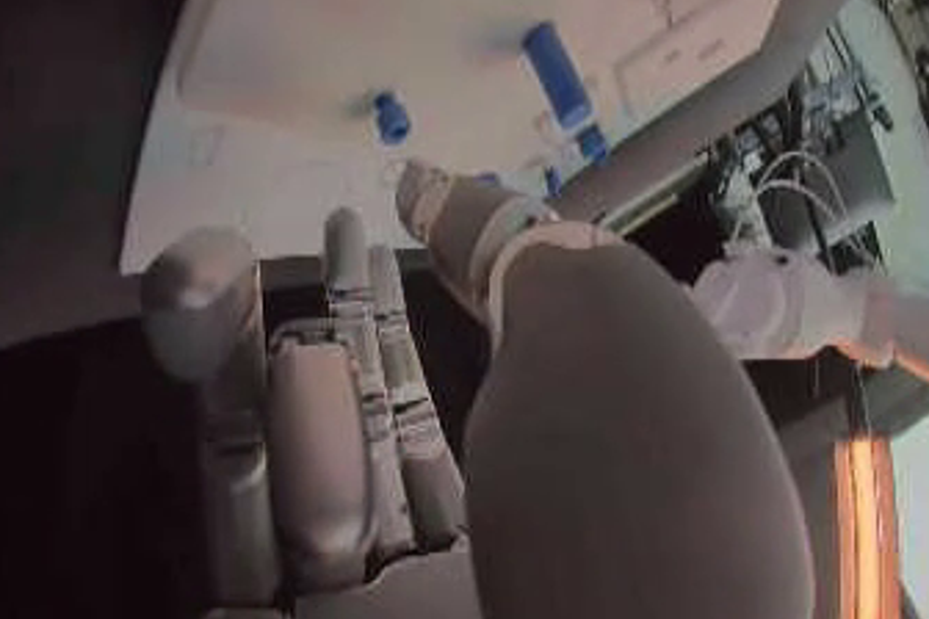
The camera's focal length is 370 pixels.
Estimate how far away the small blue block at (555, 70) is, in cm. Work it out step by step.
Physical span ~ 4.2 cm
Opposite edges: (536, 29), (580, 125)
Apparent span = sqrt((580 - 536)**2 + (125 - 29)**2) = 106 px
Depth = focal length * physical span / apparent span = 370 * 4.2 / 106 = 14.7 cm
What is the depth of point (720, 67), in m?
0.288
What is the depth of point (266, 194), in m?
0.173
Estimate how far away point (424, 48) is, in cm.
13.5
